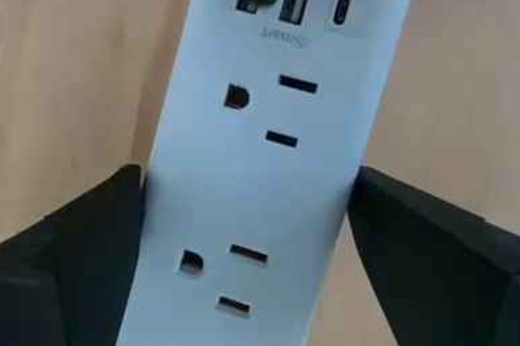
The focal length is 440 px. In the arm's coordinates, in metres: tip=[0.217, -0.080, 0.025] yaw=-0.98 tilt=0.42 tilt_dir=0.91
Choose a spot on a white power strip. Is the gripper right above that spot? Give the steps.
White power strip: at (254, 158)
Going straight down, the gripper lands at: (237, 190)
Gap right in the picture ≈ 0.005 m
Gap up in the picture ≈ 0.009 m
Picture right, in the arm's axes = (cos(yaw), sin(yaw)) = (cos(-0.98), sin(-0.98)) = (0.557, -0.830)
Picture up, in the arm's axes = (-sin(yaw), cos(yaw)) = (0.830, 0.557)
Move = gap right × picture right + gap up × picture up = 0.005 × (0.557, -0.830) + 0.009 × (0.830, 0.557) = (0.010, 0.001) m
New position = tip + move = (0.217, -0.080) + (0.010, 0.001) = (0.227, -0.079) m
Distance to move = √(0.010² + 0.001²) = 0.010 m
Lined up (within 0.02 m)? 0.010 < 0.02, so yes
